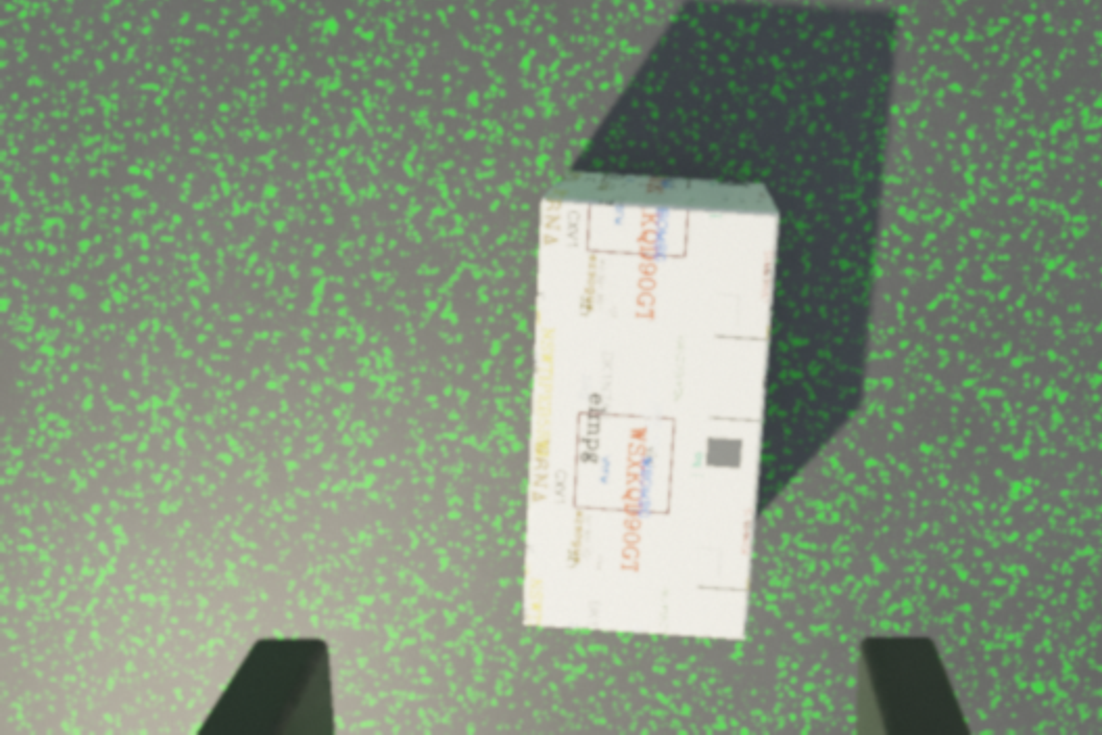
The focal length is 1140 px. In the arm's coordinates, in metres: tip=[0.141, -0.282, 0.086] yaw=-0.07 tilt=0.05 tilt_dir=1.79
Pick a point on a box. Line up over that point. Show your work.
Box: pixel (648, 404)
Spot straight below the gripper: (633, 438)
Error right in the picture: about 0.003 m
Error up in the picture: about 0.007 m
Picture right, in the arm's axes = (cos(yaw), sin(yaw)) = (cos(-0.07), sin(-0.07)) = (0.998, -0.070)
Picture up, in the arm's axes = (-sin(yaw), cos(yaw)) = (0.070, 0.998)
Move = error right * picture right + error up * picture up = 0.003 * (0.998, -0.070) + 0.007 * (0.070, 0.998) = (0.003, 0.007) m
Goal = tip + move = (0.141, -0.282) + (0.003, 0.007) = (0.144, -0.275) m
Length of the move = sqrt(0.003^2 + 0.007^2) = 0.008 m
Lined up already (within 0.02 m)? 0.008 < 0.02, so yes
